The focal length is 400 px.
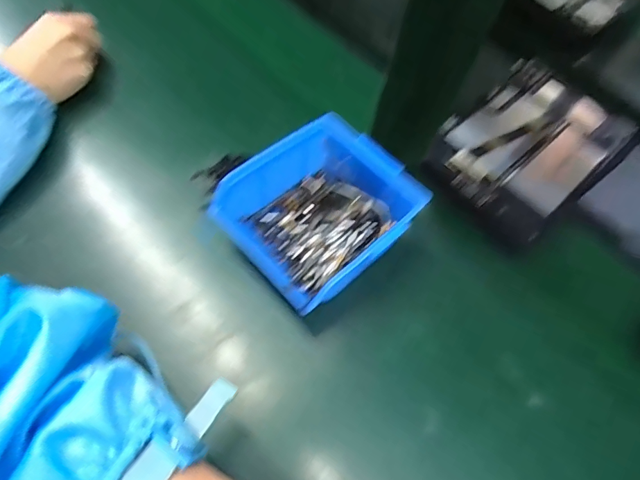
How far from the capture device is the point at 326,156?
1.273 ft

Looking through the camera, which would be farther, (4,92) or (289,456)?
(4,92)

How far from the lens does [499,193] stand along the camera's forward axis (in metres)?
0.391

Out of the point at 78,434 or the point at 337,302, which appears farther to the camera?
the point at 337,302

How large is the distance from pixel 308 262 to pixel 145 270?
142 millimetres

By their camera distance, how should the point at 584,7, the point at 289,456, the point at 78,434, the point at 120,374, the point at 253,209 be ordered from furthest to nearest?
1. the point at 584,7
2. the point at 253,209
3. the point at 289,456
4. the point at 120,374
5. the point at 78,434

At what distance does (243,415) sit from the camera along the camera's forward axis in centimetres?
30.8

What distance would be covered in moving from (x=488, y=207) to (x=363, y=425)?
0.761 ft

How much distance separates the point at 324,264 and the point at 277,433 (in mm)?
138

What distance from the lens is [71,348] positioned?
0.685 ft

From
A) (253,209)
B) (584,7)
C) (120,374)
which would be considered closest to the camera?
(120,374)

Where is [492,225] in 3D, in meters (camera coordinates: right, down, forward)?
(0.167, -0.014, 0.385)

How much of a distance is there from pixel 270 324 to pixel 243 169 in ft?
0.414

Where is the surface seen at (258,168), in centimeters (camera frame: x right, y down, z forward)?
(-5.1, -6.0, 33.8)

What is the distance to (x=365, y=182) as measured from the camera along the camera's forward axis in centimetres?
37.2

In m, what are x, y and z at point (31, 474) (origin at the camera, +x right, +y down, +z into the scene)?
(-0.127, 0.104, 0.183)

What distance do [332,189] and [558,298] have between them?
23.9 cm

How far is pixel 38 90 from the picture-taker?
1.242ft

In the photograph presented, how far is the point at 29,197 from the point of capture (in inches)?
14.39

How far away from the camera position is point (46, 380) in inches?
7.72

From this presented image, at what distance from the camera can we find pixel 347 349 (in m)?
0.345

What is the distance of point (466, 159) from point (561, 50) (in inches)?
12.97

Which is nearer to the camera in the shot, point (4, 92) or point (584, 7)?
point (4, 92)
